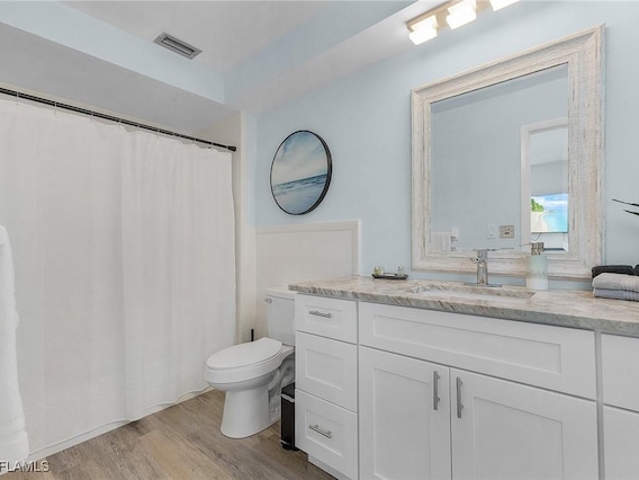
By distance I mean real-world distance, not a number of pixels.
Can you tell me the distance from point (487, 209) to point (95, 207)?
2.19 meters

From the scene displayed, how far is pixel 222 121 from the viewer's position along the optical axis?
287 cm

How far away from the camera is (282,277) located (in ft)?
8.30

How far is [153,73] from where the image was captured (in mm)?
2161

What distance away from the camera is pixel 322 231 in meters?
2.25

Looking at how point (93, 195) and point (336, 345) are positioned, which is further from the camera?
point (93, 195)

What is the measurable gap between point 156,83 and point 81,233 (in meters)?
1.07

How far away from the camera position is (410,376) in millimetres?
1222

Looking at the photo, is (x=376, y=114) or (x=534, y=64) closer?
(x=534, y=64)

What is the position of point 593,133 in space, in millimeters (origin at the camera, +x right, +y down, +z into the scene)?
(1089, -422, 1263)

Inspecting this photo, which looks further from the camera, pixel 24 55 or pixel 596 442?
pixel 24 55

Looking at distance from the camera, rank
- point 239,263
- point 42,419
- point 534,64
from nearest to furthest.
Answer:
point 534,64, point 42,419, point 239,263

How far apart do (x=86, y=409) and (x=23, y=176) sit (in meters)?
1.31

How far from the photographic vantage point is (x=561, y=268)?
1.33 meters

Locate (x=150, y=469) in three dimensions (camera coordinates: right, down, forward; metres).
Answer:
(-0.82, 1.12, 1.64)

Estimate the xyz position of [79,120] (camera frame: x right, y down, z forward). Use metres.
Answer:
(-1.37, -0.69, 1.94)

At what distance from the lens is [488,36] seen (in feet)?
5.04

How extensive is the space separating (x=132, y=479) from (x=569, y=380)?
1.86 m

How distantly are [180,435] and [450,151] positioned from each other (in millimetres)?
2177

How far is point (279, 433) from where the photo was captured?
1.90 metres

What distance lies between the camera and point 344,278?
187 centimetres

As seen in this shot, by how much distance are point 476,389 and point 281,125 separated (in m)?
2.19

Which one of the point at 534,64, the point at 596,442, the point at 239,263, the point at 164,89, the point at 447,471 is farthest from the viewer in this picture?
the point at 239,263
